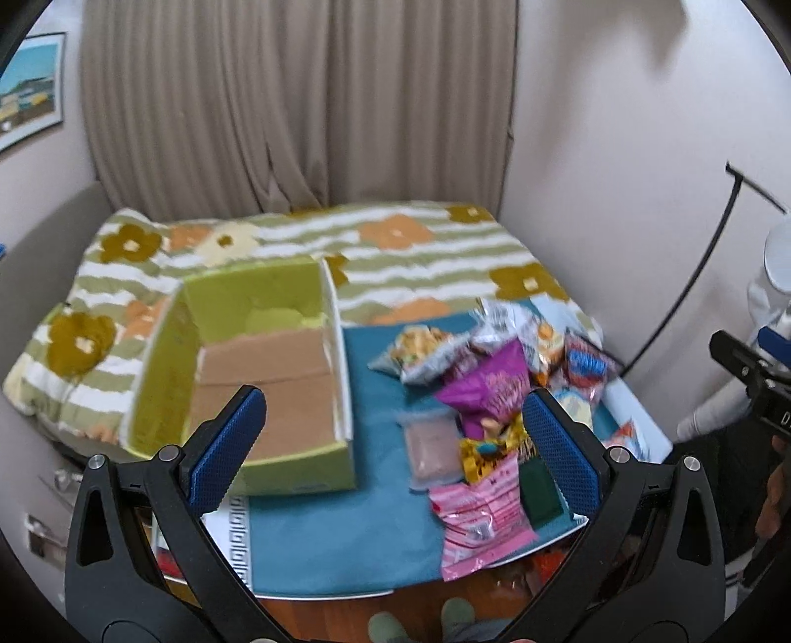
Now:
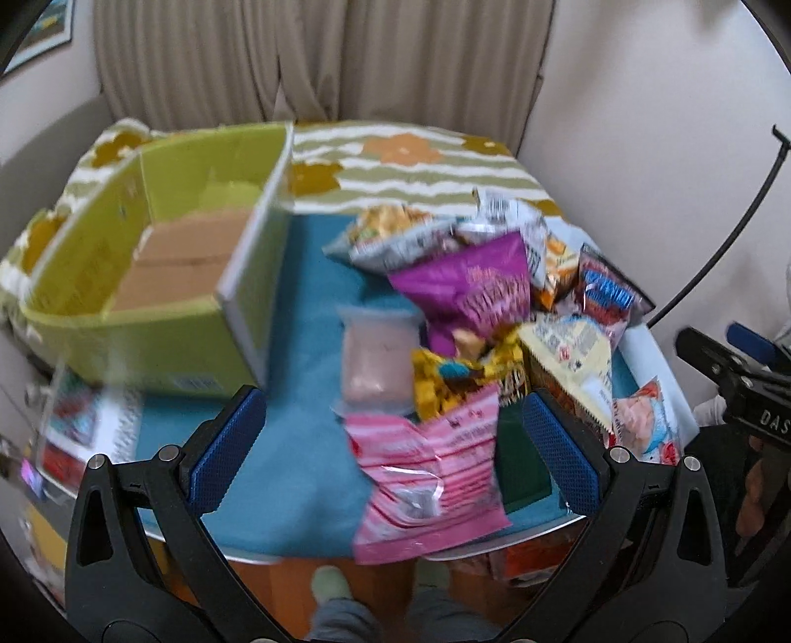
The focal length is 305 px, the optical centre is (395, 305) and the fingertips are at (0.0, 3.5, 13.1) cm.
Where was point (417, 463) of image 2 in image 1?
[475, 508]
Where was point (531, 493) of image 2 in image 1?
[549, 514]
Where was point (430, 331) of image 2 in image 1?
[464, 421]
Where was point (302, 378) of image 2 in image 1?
[379, 468]
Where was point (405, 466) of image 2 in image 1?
[468, 512]
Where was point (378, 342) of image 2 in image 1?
[431, 435]
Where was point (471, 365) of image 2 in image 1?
[497, 442]
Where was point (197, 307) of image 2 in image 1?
[331, 449]
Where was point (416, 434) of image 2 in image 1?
[471, 492]
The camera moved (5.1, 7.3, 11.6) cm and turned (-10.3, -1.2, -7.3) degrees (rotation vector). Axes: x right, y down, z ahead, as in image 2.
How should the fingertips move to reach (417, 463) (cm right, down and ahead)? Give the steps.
In image 1: (475, 508)
Lens distortion: too large to triangulate
Estimated depth: about 18.8 cm
Right of the camera: about 1.5 cm
Down from the camera: about 10.8 cm
From the fingertips = (right, down, depth) - fingertips = (1.5, 10.8, 18.8) - (0.0, 3.5, 13.1) = (1.5, 7.3, 5.7) cm
Would closing now pinch that exact spot? no
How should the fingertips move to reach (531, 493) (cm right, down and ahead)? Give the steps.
In image 1: (549, 514)
Lens distortion: too large to triangulate
Estimated depth: about 19.9 cm
Right of the camera: about 11.3 cm
Down from the camera: about 15.6 cm
From the fingertips = (right, down, depth) - fingertips = (11.3, 15.6, 19.9) - (0.0, 3.5, 13.1) = (11.3, 12.1, 6.8) cm
Would closing now pinch that exact spot? no
